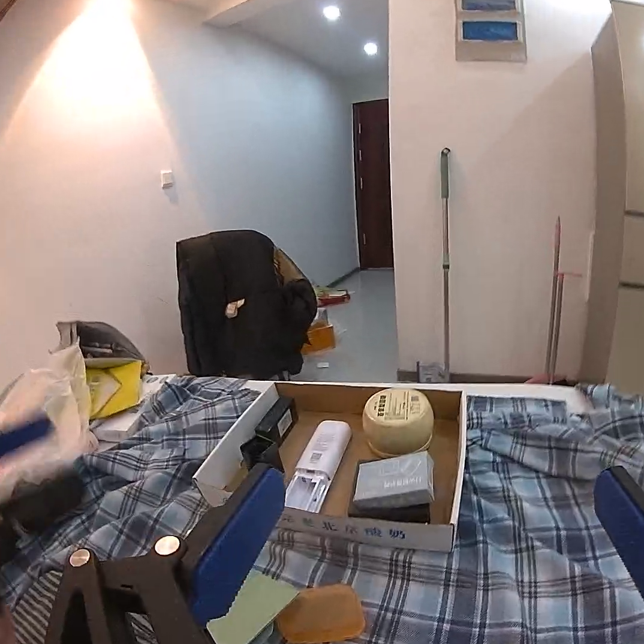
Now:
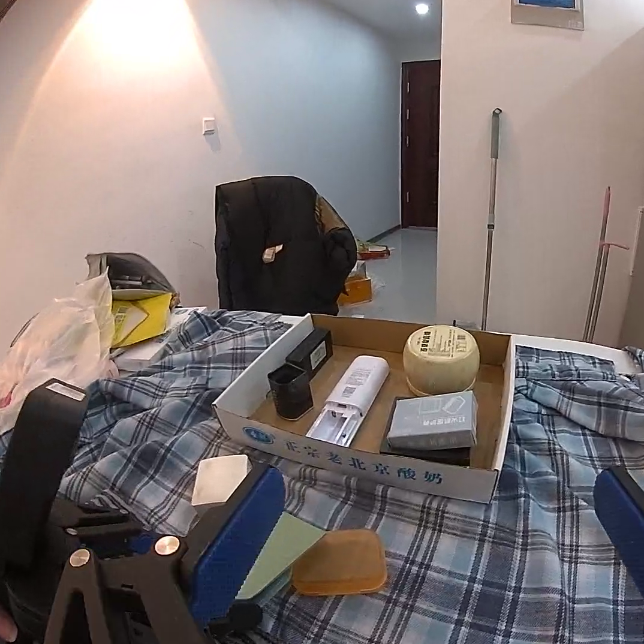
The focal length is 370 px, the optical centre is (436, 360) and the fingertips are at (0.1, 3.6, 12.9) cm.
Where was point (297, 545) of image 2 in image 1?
[281, 600]
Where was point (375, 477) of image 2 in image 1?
[346, 536]
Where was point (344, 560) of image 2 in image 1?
[325, 612]
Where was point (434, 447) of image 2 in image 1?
[396, 505]
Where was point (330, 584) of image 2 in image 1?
[315, 633]
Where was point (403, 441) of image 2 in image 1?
[368, 503]
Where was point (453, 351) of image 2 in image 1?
[407, 413]
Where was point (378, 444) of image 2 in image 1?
[346, 506]
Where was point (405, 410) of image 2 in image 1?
[367, 473]
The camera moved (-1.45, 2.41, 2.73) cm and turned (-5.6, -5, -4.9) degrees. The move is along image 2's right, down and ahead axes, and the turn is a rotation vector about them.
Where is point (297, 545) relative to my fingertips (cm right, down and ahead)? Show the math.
In image 1: (281, 600)
Lens distortion: too large to triangulate
Depth ~ 18.6 cm
Right of the camera ~ -8.2 cm
Down from the camera ~ 10.9 cm
Offset = (right, down, depth) - fingertips = (-8.2, 10.9, 18.6) - (0.1, 3.6, 12.9) = (-8.3, 7.3, 5.7) cm
Would the fingertips close on that exact spot? no
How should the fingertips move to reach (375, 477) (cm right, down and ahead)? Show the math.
In image 1: (346, 536)
Lens distortion: too large to triangulate
Depth ~ 25.9 cm
Right of the camera ~ -4.5 cm
Down from the camera ~ 8.6 cm
Offset = (right, down, depth) - fingertips = (-4.5, 8.6, 25.9) - (0.1, 3.6, 12.9) = (-4.6, 5.0, 13.0) cm
Would the fingertips close on that exact spot? no
